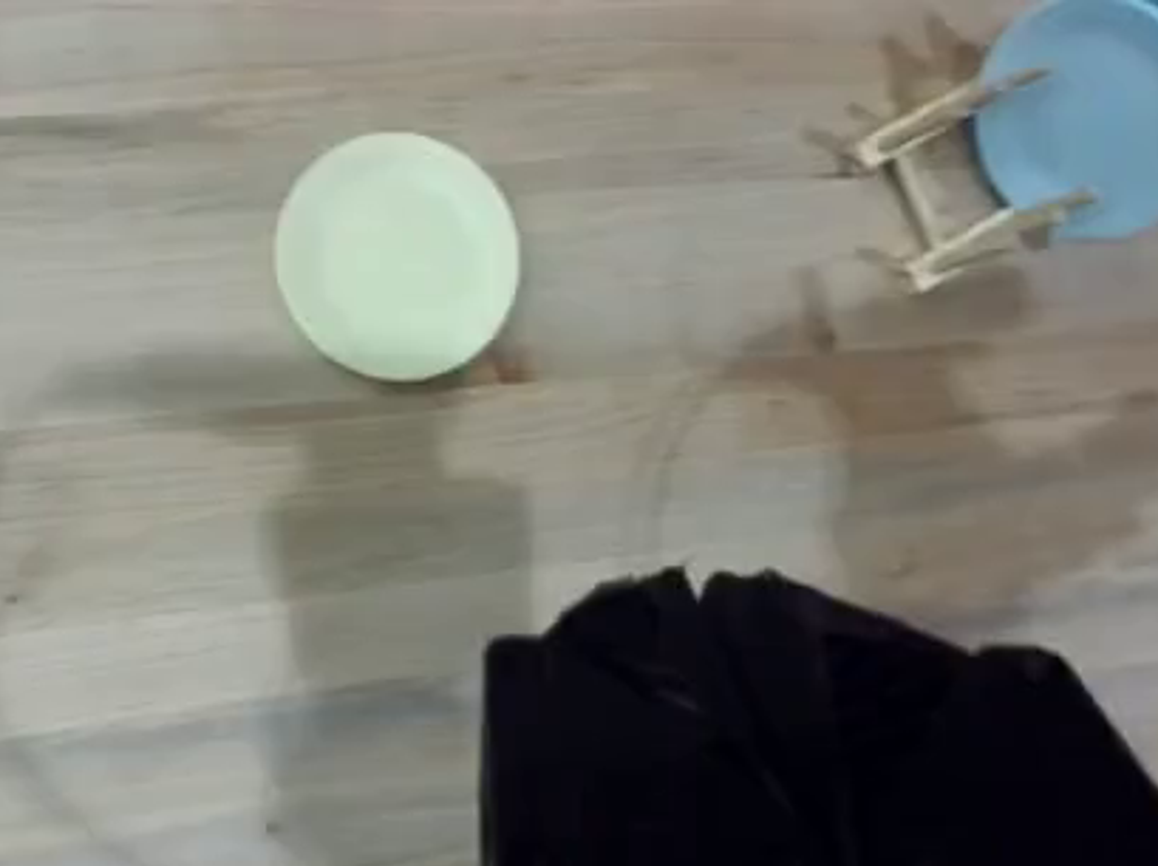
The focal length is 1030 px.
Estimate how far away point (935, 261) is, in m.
0.53
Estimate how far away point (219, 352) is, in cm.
47.9
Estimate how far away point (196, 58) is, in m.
0.47
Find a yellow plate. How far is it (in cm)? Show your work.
Location: (397, 239)
Opposite edges: (396, 134), (396, 380)
Size in pixels = 380 − 134 = 246 px
Physical size ≈ 11.4 cm
Distance from the camera = focal length × physical size / size in pixels = 1030 × 11.4 / 246 = 47.7 cm
